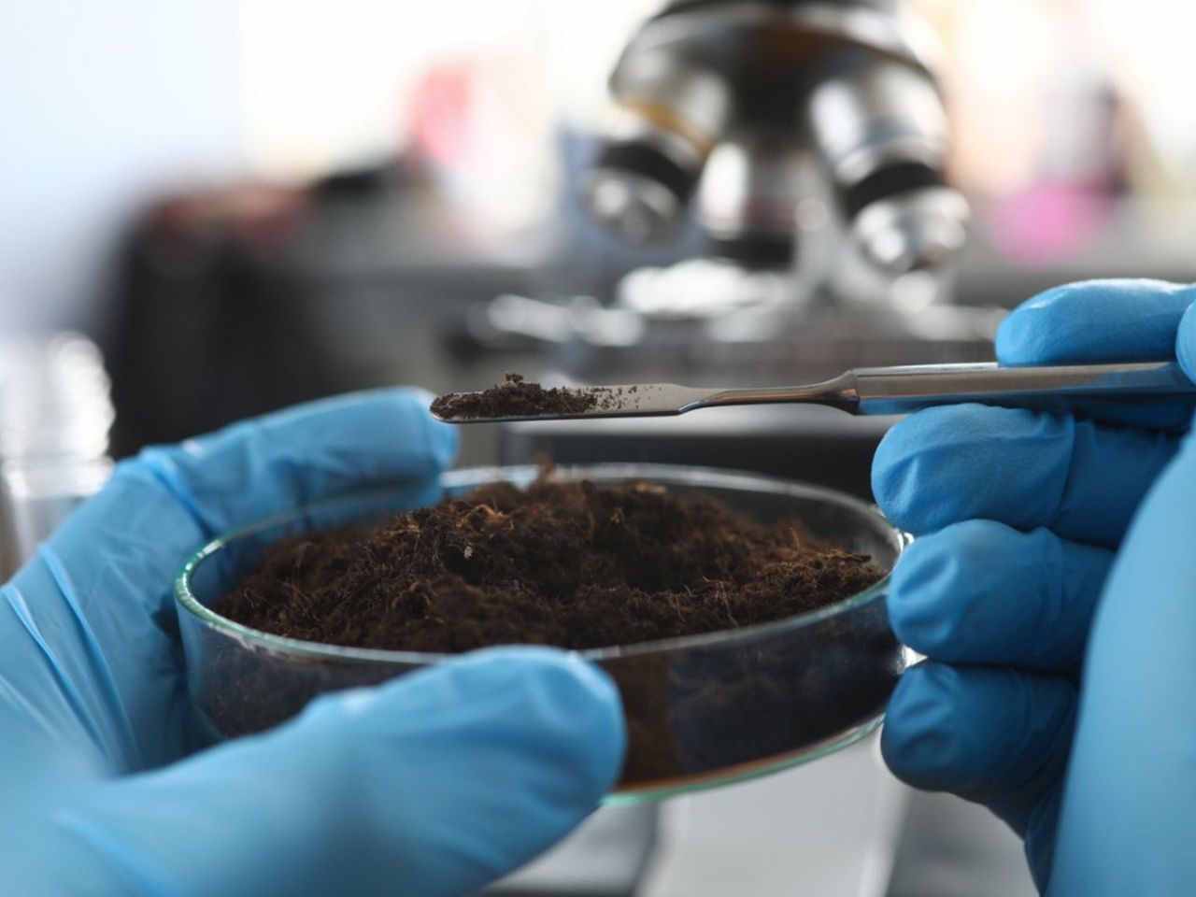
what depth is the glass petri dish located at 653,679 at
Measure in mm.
186 millimetres.
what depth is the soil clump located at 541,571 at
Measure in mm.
211 millimetres.
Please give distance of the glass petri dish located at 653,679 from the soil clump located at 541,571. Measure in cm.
3.0 centimetres.
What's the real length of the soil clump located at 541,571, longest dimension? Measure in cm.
8.5 centimetres.
